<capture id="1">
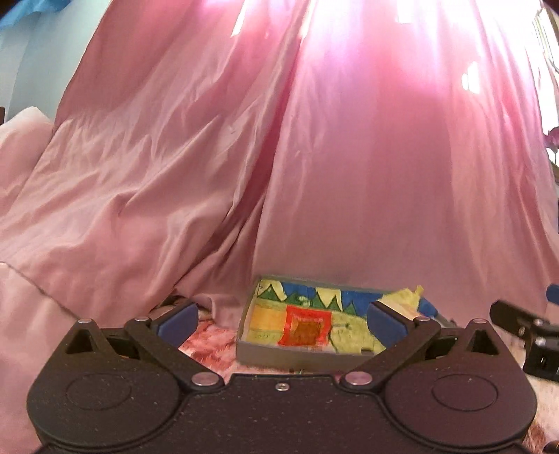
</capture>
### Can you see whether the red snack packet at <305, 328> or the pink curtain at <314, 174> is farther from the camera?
the pink curtain

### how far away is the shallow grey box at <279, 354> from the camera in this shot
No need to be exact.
28 cm

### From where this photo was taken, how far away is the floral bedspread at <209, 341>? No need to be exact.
32 cm

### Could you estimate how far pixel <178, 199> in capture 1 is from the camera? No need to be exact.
43 cm

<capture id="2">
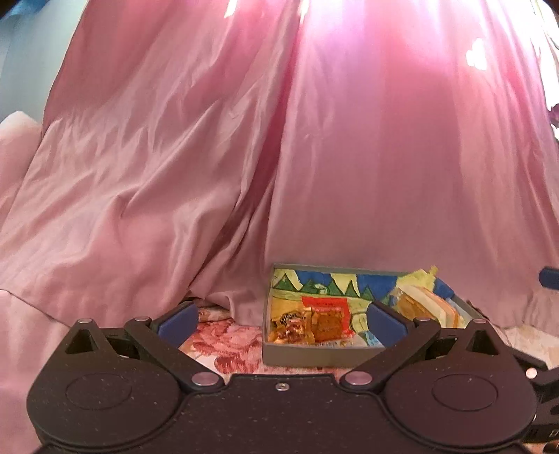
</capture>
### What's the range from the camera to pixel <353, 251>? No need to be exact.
51 cm

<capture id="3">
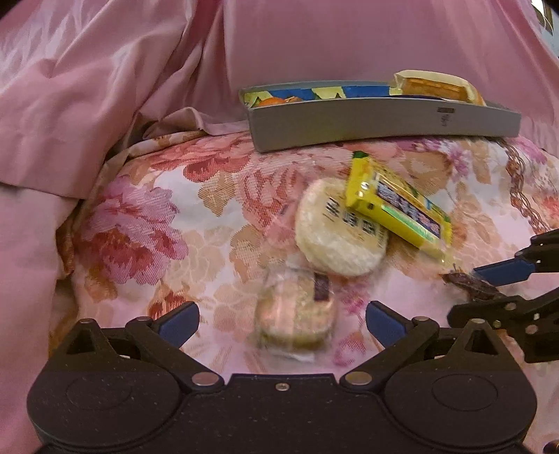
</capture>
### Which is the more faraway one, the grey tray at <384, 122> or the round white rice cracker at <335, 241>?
the grey tray

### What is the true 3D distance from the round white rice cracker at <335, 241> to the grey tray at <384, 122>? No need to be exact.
11 cm

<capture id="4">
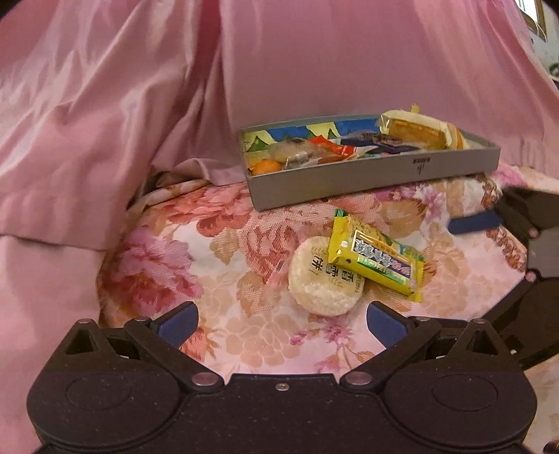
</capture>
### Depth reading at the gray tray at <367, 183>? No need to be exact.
24 cm

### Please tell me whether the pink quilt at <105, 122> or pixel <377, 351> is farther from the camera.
the pink quilt at <105, 122>

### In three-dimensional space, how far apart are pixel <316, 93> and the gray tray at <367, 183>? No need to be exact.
26 cm

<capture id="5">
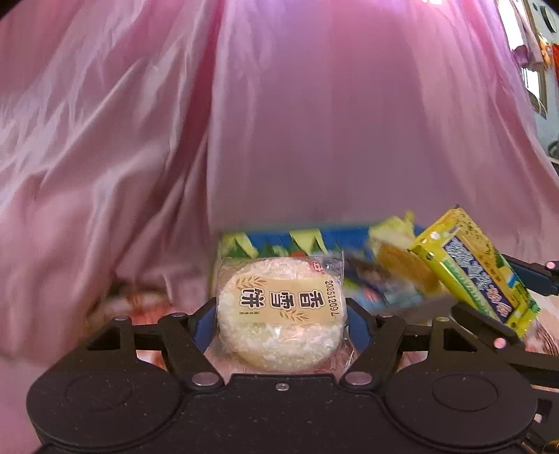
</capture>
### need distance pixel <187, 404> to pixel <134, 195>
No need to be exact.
29 cm

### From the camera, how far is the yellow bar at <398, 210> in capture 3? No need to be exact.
17 cm

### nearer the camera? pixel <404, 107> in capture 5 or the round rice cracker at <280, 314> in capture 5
the round rice cracker at <280, 314> in capture 5

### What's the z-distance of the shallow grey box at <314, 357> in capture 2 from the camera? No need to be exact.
27 cm

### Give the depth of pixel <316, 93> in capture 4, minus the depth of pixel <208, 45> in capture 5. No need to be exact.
11 cm

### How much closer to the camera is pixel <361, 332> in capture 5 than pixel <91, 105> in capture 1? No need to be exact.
32 cm

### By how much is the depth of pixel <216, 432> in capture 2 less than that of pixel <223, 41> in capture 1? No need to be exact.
39 cm

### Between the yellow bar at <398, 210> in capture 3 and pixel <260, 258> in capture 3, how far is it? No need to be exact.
10 cm

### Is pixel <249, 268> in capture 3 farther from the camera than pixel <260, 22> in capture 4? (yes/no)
no

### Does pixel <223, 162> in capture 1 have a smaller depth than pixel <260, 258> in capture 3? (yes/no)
no

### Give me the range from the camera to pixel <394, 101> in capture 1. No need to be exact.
46 cm

